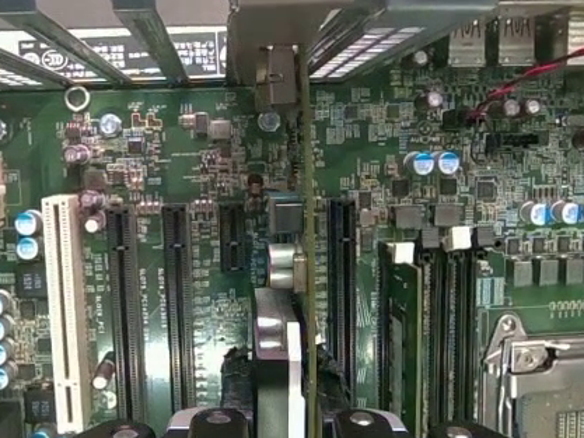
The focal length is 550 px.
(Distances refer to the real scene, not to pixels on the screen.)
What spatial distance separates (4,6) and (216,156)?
0.379ft

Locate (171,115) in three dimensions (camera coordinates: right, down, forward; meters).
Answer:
(-0.044, -0.038, 0.199)

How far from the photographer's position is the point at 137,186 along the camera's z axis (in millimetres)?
200

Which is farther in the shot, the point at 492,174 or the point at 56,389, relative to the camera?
the point at 492,174

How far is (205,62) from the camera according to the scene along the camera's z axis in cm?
19.6

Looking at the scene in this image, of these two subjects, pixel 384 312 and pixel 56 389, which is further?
pixel 384 312

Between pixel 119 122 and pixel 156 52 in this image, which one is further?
pixel 119 122

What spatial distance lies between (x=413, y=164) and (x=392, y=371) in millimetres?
80

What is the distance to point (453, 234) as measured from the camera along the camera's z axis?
20.0 cm

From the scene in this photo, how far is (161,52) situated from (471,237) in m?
0.126

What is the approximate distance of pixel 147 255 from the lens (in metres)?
0.203

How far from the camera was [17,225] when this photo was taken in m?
0.190

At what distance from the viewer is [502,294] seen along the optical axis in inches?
8.76

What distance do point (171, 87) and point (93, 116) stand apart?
31mm

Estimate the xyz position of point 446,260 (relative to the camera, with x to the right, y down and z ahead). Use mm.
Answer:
(58, 16, 212)

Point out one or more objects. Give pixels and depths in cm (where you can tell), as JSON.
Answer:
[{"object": "motherboard", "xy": [506, 185], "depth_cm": 21.8}, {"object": "gpu", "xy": [279, 353]}]

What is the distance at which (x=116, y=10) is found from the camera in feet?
0.309

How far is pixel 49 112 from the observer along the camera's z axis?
19.3 centimetres
